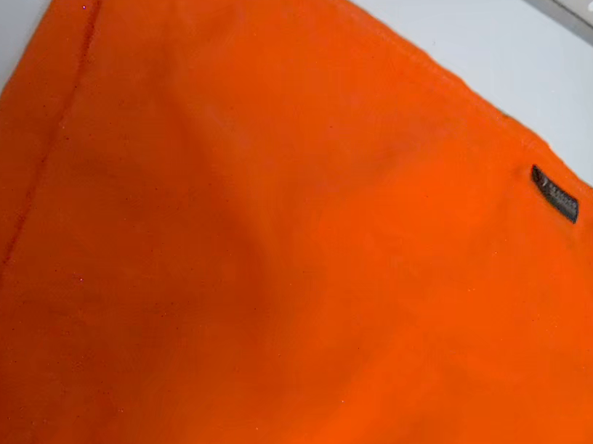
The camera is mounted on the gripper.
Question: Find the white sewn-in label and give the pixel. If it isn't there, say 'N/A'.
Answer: N/A

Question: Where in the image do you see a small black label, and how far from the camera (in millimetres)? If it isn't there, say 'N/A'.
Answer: (555, 194), 248mm

